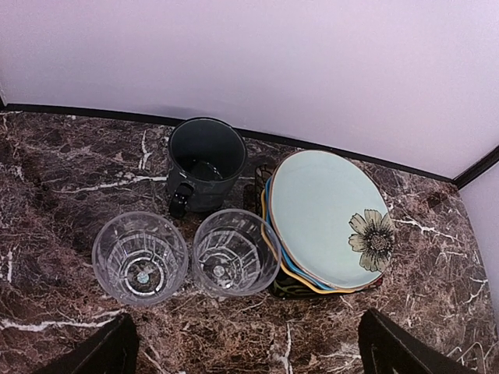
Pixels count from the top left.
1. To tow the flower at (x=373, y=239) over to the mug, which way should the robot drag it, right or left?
left
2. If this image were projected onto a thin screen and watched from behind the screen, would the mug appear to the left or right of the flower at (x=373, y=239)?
right
